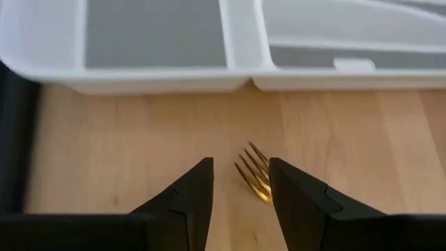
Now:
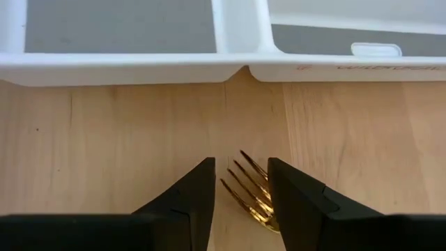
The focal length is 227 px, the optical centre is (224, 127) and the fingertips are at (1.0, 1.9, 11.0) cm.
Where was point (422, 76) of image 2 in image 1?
[391, 84]
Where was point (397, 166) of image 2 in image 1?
[375, 159]
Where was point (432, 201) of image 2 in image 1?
[406, 189]
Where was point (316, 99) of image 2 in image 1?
[306, 104]
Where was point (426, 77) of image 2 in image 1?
[394, 86]
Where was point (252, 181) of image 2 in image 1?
[256, 166]
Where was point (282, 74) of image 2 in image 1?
[279, 84]
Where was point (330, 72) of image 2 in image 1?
[317, 83]
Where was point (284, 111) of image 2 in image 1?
[281, 115]
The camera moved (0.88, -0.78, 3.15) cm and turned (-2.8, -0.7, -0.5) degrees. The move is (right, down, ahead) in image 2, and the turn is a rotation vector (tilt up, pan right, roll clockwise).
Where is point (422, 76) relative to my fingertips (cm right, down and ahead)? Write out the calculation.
Same point in image 1: (391, 84)
Lens distortion: small
With the camera's turn undone = (391, 84) rotated by (2.8, 0.7, 0.5) degrees = (398, 73)
Disparity in x = 398 − 422 = -24 px
Pixels from centre = 398 − 224 = 174 px
Depth = (focal length × move right − pixels from centre × move ahead) / disparity = (227 × 0.88 − 174 × 3.15) / (-24) = (199.76 − 548.1) / (-24) = -348.34 / (-24) = 14.5 cm
Right of the camera ≈ 12.8 cm
Down from the camera ≈ -3.3 cm
Offset = (right, down, depth) − fingertips = (12.8, -3.3, 14.5) − (1.0, 1.9, 11.0) = (11.8, -5.2, 3.5) cm
Between the fingers? no
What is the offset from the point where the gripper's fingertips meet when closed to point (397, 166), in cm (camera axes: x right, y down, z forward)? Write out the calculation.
Same point in image 1: (375, 159)
Lens distortion: small
With the camera's turn undone = (375, 159) rotated by (2.8, 0.7, 0.5) degrees = (378, 149)
Disparity in x = 378 − 397 = -19 px
Pixels from centre = 378 − 224 = 154 px
Depth = (focal length × move right − pixels from centre × move ahead) / disparity = (227 × 0.88 − 154 × 3.15) / (-19) = (199.76 − 485.1) / (-19) = -285.34 / (-19) = 15.0 cm
Right of the camera ≈ 11.6 cm
Down from the camera ≈ 2.6 cm
Offset = (right, down, depth) − fingertips = (11.6, 2.6, 15.0) − (1.0, 1.9, 11.0) = (10.6, 0.7, 4.0) cm
Between the fingers? no
